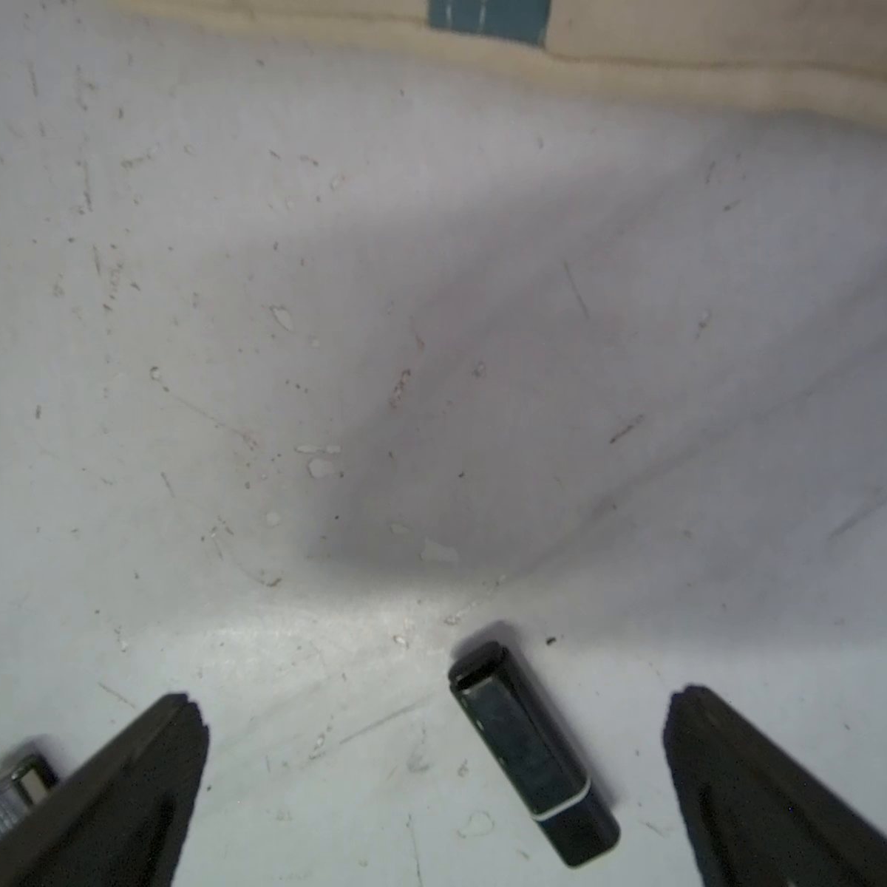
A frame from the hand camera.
Does the black flash drive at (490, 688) lie left or right of the jaws?
right

How far ahead, along the approach direction, is the black flash drive from the gripper fingers in cm? Round it.
around 2 cm

